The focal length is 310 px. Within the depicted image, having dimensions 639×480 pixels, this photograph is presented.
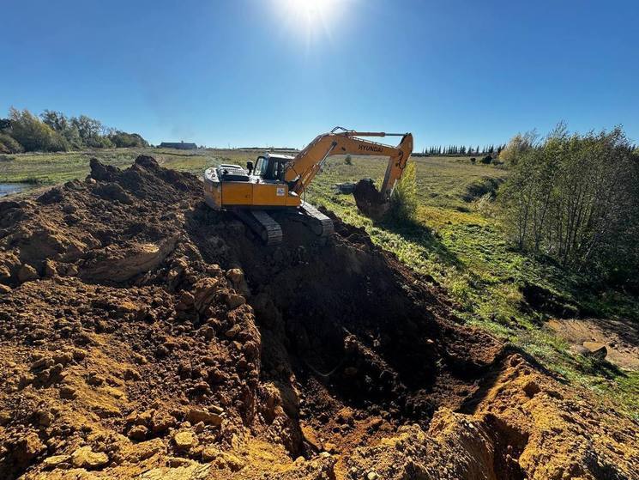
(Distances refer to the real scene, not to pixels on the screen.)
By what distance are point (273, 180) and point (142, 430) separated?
819 cm

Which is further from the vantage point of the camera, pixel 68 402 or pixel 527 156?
pixel 527 156

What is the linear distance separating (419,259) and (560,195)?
8430 millimetres

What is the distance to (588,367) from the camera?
7.68 metres

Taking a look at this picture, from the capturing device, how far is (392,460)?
3.48 meters

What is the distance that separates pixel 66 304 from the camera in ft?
16.3

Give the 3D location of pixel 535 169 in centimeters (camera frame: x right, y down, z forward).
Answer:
(1090, -356, 1583)

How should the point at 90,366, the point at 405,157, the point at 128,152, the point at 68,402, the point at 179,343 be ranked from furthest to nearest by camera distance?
the point at 128,152 → the point at 405,157 → the point at 179,343 → the point at 90,366 → the point at 68,402

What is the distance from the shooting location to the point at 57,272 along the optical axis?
558 cm

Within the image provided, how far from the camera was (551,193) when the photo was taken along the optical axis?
15712 millimetres

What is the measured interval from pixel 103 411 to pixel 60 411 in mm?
399

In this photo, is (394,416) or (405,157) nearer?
(394,416)

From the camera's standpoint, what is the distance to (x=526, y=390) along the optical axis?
17.3 feet

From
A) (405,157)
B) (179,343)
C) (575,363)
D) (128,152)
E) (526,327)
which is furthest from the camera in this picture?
(128,152)

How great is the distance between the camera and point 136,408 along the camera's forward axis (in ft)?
12.1

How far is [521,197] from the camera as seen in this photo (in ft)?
54.8

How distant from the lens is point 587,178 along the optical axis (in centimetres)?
1449

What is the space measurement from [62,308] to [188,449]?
3.26m

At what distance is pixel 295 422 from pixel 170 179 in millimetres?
9900

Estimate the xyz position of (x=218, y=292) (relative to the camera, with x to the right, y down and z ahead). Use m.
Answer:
(-1.99, 1.02, 6.18)

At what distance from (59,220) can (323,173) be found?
101 feet

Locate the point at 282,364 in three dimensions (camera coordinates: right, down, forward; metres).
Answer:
(-0.70, 2.34, 5.92)

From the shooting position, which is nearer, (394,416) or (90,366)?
(90,366)
